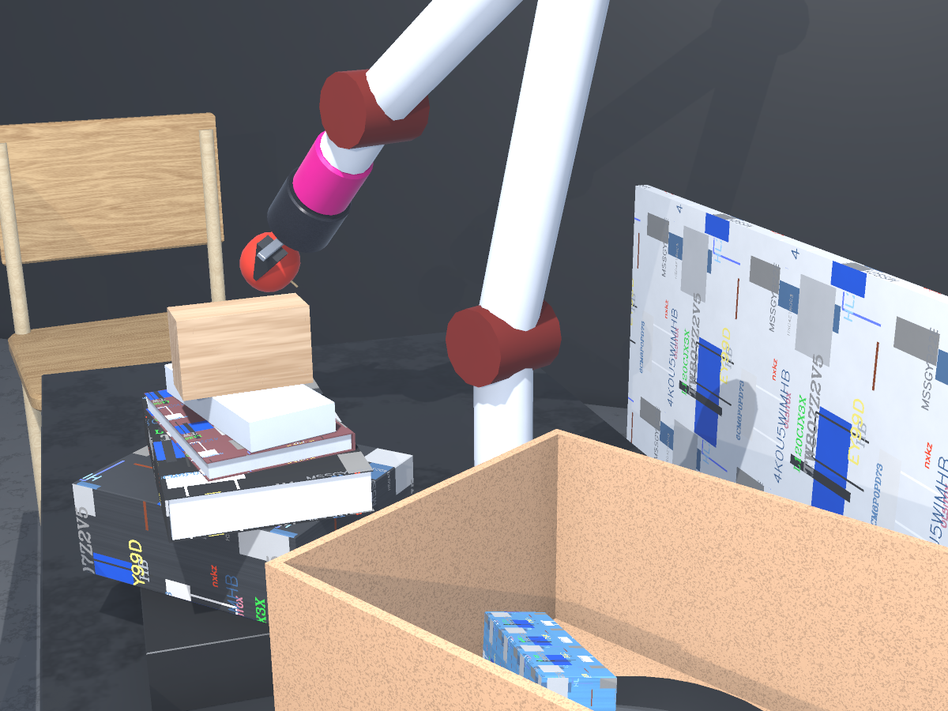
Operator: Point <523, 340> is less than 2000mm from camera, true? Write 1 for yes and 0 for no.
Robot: 1
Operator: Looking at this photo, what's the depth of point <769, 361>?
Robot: 1538mm.
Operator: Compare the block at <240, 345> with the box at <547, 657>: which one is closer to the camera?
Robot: The box.
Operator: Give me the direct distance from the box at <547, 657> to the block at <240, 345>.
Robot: 354mm.
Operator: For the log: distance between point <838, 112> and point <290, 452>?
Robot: 2215mm.
